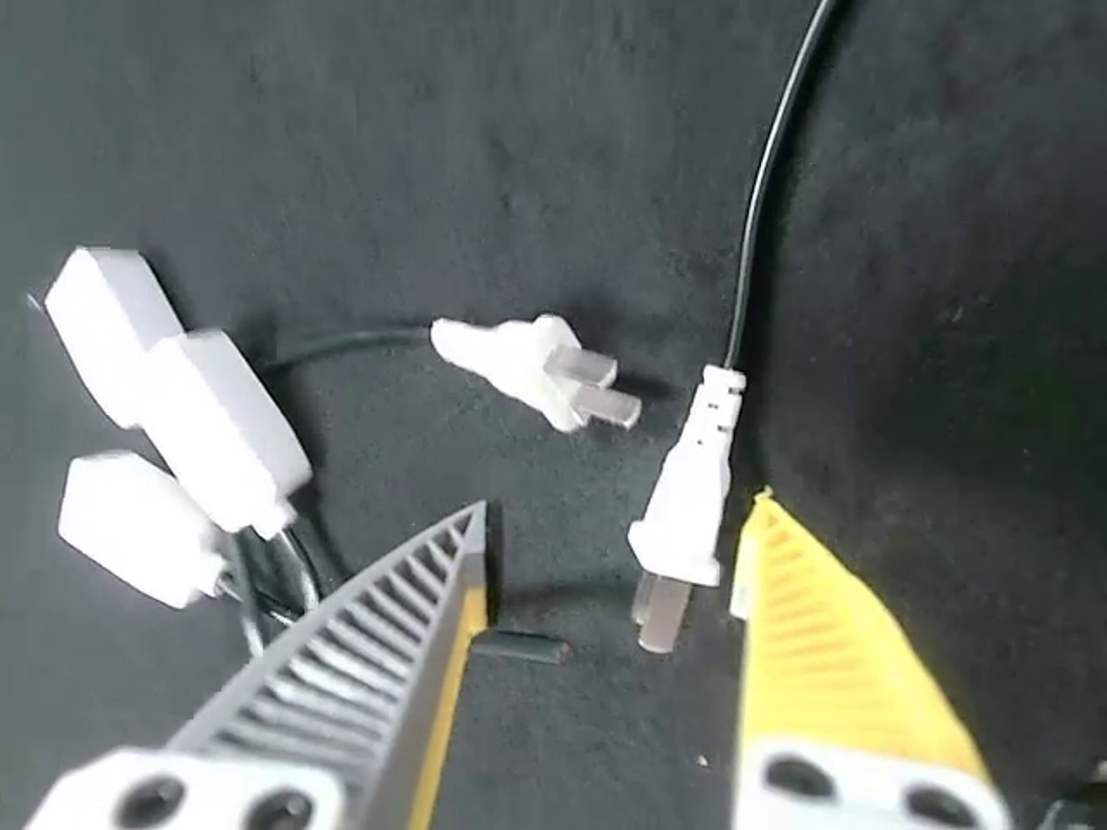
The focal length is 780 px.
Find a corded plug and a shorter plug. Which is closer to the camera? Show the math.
Corded plug: pixel (128, 517), depth ≈ 21.5 cm
Shorter plug: pixel (675, 540), depth ≈ 13.4 cm
Compare the depths: 13.4 < 21.5
Answer: shorter plug
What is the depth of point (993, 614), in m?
0.131
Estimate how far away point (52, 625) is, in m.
0.273
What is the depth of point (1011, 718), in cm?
13.3
